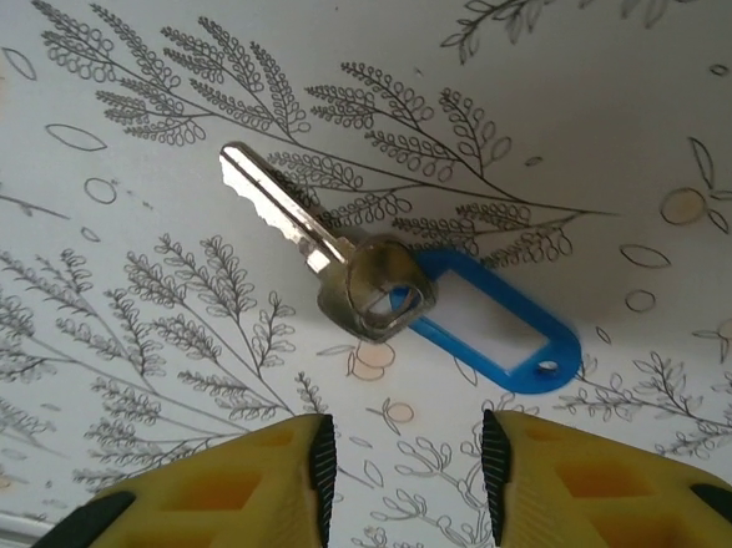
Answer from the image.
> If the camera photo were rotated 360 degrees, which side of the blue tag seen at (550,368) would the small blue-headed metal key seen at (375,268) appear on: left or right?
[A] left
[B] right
[A]
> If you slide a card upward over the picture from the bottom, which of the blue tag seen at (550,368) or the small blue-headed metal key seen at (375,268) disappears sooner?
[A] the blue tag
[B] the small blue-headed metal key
[A]
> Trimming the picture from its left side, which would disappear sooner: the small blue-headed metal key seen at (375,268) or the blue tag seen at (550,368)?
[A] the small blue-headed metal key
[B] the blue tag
[A]
